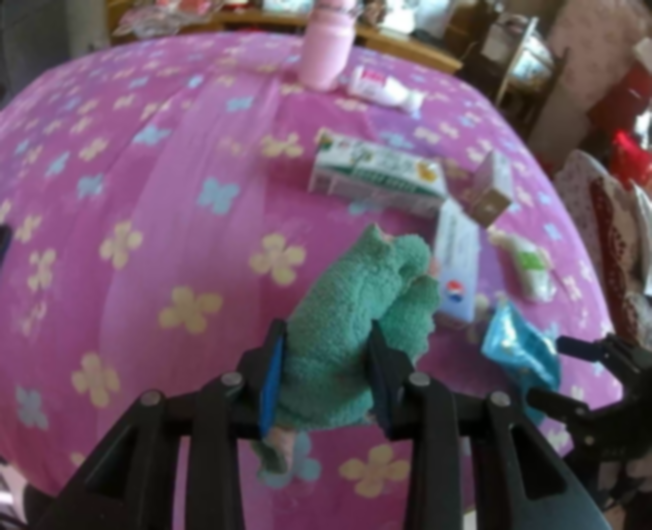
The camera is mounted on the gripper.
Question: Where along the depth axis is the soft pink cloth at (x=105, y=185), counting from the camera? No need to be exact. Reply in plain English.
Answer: Roughly 193 mm.

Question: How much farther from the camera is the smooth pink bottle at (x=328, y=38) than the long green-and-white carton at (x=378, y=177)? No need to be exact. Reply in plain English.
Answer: The smooth pink bottle at (x=328, y=38) is farther by 60 mm.

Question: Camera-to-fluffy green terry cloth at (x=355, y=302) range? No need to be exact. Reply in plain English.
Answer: Maybe 114 mm.

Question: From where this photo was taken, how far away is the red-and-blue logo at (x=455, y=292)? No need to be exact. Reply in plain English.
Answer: I'd estimate 191 mm.

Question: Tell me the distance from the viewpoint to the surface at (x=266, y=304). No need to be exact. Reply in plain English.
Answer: Estimated at 177 mm.

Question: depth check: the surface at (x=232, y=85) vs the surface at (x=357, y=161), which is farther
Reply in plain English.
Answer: I think the surface at (x=232, y=85).

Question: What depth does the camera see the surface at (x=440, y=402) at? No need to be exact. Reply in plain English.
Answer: Maybe 64 mm.

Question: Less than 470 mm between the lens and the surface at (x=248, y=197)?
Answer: yes

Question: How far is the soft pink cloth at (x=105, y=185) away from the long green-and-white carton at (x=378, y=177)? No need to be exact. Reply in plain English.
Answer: About 255 mm.

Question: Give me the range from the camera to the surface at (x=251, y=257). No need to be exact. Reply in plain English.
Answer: About 191 mm from the camera.

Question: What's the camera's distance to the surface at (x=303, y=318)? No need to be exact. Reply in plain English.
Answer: The depth is 110 mm.

